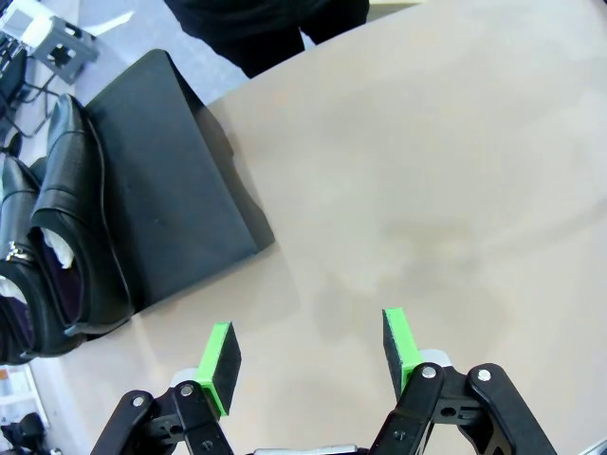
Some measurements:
Query: Estimate how far from the lens the spot at pixel x=382, y=236 is.
Result: 34.8 cm
Query: Estimate how far from the lens the black stand at x=162, y=181 is.
Result: 32.8 cm
Query: Estimate how far from the lens the spot at pixel x=26, y=273 is.
Result: 29.1 cm
Query: Estimate how far from the lens the spot at pixel x=298, y=64 is.
Result: 39.8 cm
Query: Estimate how far from the lens the spot at pixel x=301, y=384 is.
Result: 35.4 cm
Query: Estimate how far from the lens the spot at pixel x=407, y=190 is.
Result: 34.6 cm
Query: Give me the depth of the spot at pixel x=311, y=173.
Result: 37.7 cm
